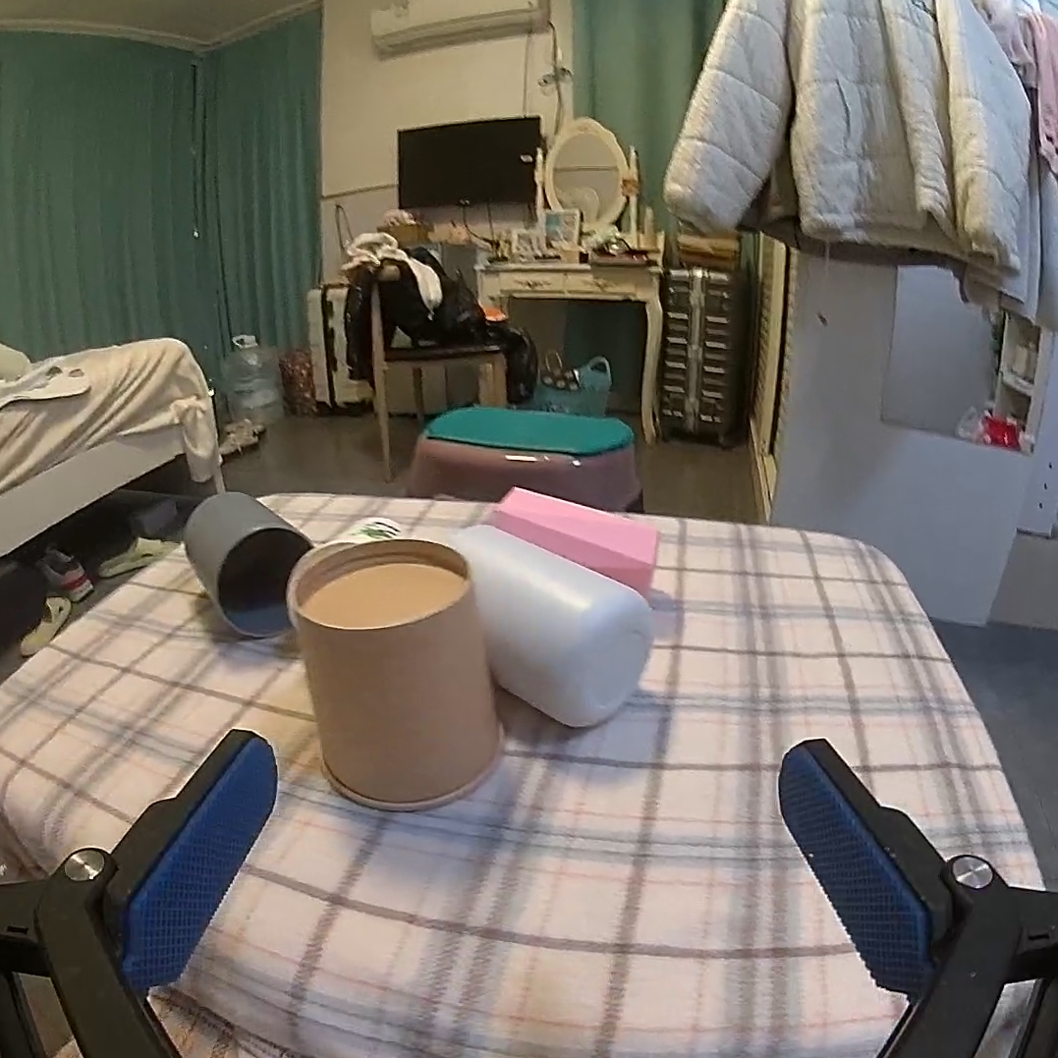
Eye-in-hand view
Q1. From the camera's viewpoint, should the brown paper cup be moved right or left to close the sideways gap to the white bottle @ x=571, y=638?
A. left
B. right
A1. B

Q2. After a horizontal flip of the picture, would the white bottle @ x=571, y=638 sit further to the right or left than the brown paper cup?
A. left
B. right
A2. A

